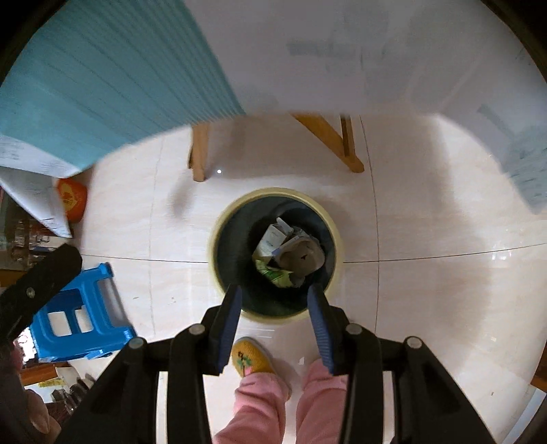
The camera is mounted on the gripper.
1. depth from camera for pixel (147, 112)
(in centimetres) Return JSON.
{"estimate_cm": 10.6}
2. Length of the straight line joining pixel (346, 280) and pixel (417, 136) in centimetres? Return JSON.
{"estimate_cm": 56.2}
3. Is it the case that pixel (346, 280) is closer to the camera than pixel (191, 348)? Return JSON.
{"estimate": false}
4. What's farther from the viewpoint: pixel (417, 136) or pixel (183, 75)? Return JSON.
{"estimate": "pixel (417, 136)"}
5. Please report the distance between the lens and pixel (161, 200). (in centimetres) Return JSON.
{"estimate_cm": 69.6}
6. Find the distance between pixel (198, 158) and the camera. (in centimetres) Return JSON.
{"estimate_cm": 48.7}
